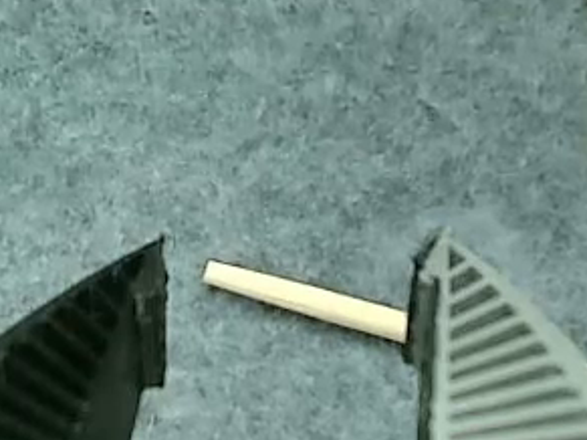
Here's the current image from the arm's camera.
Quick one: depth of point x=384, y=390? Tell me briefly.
Maybe 18.4cm.
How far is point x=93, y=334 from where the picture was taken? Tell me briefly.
Looks like 11.5cm.
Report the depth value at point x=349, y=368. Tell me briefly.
Roughly 18.3cm from the viewpoint.
